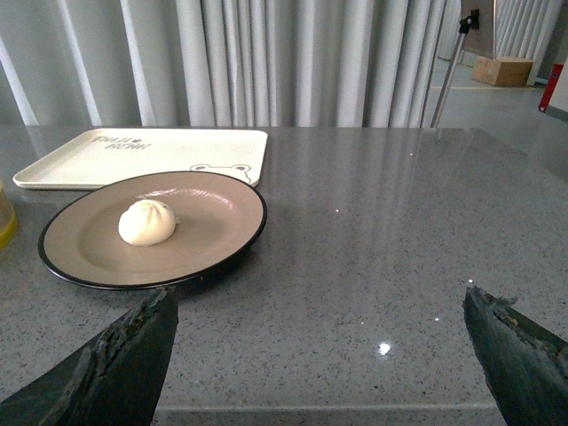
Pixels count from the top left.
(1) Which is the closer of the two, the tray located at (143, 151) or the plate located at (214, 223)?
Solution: plate
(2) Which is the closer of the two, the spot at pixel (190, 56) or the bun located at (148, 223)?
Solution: bun located at (148, 223)
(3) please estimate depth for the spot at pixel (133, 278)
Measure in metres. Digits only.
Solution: 0.297
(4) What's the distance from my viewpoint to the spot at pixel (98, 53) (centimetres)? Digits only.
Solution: 74.5
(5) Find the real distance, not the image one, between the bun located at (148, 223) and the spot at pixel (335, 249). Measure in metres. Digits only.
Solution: 0.202
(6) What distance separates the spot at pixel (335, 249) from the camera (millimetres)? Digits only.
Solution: 400
